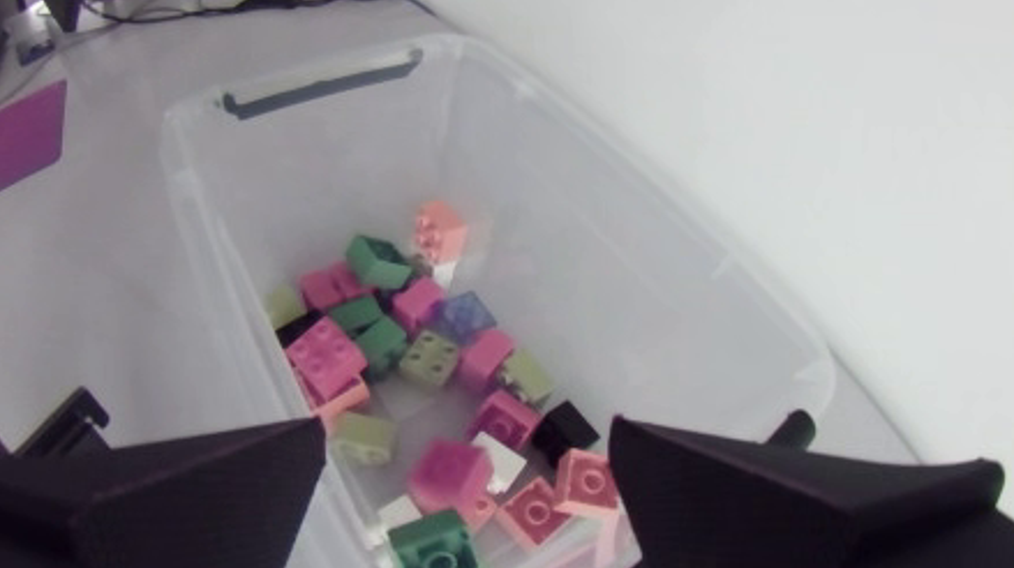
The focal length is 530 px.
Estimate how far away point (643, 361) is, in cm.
25.6
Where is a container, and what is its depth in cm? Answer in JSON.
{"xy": [306, 151], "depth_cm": 28.8}
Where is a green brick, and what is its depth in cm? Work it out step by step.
Pixel: (379, 264)
Edge pixels: (348, 257), (409, 269)
Apparent span = √((409 - 348)² + (269 - 257)²) = 62 px
Physical span ≈ 4.1 cm
Depth = focal length · physical span / apparent span = 530 · 4.1 / 62 = 35.0 cm
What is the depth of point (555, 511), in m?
0.272
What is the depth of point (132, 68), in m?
0.582
